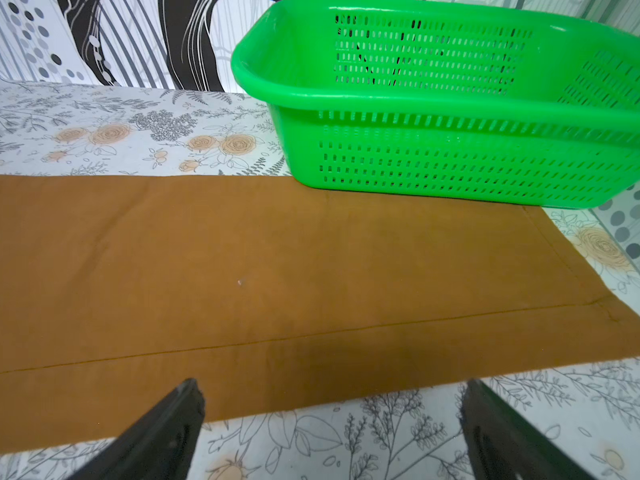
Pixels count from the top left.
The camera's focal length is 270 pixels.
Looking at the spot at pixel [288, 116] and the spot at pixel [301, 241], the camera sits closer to the spot at pixel [288, 116].
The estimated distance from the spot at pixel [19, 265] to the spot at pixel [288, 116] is 222 millimetres.
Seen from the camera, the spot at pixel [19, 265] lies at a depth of 207 millimetres.
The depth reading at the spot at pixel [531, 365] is 163 millimetres.
